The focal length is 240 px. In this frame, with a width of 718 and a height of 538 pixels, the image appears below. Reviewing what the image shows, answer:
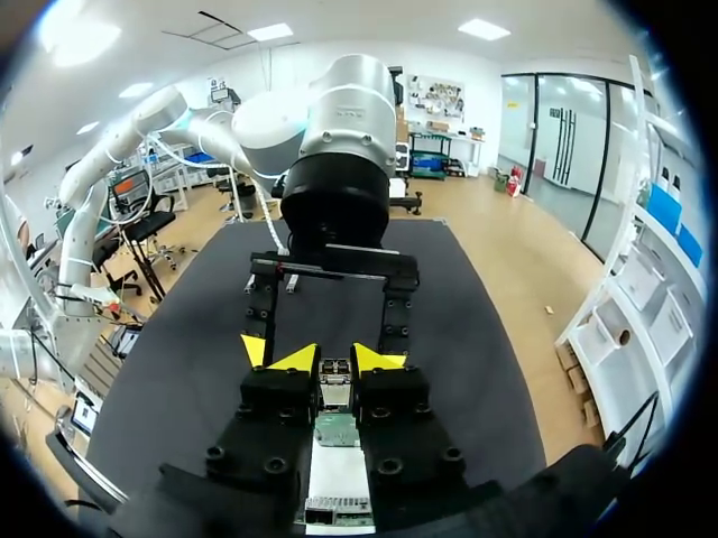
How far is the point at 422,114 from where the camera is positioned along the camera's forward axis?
3.10 metres

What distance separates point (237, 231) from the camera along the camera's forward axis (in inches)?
24.86

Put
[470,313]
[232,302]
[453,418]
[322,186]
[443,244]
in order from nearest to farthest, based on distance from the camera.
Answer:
[322,186] → [453,418] → [470,313] → [232,302] → [443,244]

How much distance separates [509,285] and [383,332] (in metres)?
1.73

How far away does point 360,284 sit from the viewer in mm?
442

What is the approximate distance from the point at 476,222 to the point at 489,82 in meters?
2.95

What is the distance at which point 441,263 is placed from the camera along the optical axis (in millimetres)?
483

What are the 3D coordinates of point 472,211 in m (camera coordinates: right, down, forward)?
(1.490, -0.576, 2.415)

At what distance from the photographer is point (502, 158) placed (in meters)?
3.43

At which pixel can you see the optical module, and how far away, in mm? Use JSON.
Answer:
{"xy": [334, 382], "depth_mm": 106}

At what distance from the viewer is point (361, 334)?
1.146 ft

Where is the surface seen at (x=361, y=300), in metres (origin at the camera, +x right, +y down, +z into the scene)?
(0.031, 0.069, 0.407)

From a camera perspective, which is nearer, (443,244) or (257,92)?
(443,244)

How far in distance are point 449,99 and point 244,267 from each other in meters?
4.07

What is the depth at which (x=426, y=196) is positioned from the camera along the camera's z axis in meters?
2.73

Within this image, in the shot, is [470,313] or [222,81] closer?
[470,313]

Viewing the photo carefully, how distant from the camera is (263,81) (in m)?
2.73

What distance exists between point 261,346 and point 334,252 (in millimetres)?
88
